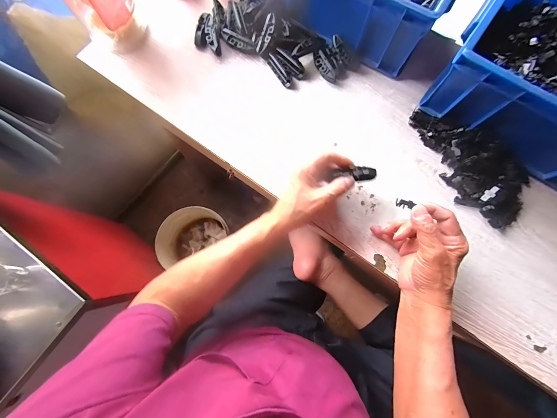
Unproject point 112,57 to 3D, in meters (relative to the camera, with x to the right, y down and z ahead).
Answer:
(-0.313, -0.286, 0.473)

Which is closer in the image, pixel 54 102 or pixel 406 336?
pixel 406 336

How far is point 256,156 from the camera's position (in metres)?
0.436

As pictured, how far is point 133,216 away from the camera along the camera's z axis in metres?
1.180

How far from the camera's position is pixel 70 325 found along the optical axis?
43.3 cm

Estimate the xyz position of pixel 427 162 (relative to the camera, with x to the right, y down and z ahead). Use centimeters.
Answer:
(26.0, -8.1, 43.7)

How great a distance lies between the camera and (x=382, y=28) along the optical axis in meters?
0.399

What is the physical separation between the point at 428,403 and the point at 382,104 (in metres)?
0.449

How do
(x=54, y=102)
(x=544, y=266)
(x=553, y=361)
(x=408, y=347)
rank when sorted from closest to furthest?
1. (x=408, y=347)
2. (x=553, y=361)
3. (x=544, y=266)
4. (x=54, y=102)

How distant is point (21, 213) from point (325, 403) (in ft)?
2.208

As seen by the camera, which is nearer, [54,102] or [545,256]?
[545,256]

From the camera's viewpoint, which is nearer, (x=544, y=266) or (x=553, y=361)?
(x=553, y=361)

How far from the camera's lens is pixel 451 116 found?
427 millimetres

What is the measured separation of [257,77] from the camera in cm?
47.0

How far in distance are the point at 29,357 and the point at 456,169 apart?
0.769m

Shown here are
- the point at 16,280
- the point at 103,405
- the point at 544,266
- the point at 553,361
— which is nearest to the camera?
the point at 103,405

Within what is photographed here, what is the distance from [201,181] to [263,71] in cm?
84.3

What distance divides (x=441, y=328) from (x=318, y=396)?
17.1cm

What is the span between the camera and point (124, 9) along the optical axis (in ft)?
1.402

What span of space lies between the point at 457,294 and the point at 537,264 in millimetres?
144

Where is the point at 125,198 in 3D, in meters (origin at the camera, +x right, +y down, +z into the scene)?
(-0.706, -0.048, 1.157)

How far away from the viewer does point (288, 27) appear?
1.501ft

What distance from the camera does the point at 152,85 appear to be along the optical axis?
45.4cm
